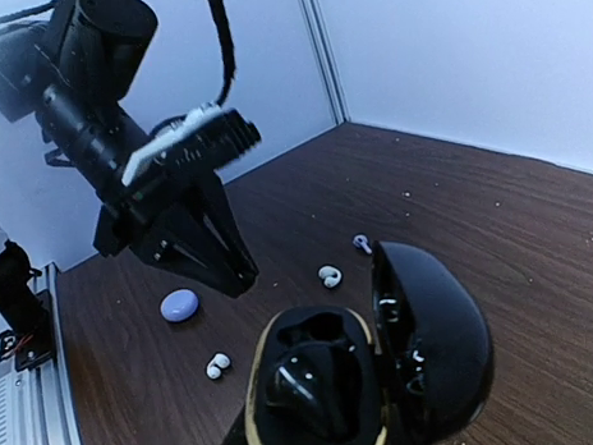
> Is the spot at pixel <398, 402> at less than 19 centimeters from the camera?
[A] No [B] Yes
[B]
> Give the depth of the spot at pixel <215, 60> relative to the camera.
[A] 43.1 centimeters [B] 82.6 centimeters [C] 11.7 centimeters [D] 22.4 centimeters
[B]
> Give me the depth of the spot at pixel <502, 371>.
[A] 17.2 centimeters [B] 32.7 centimeters
[B]
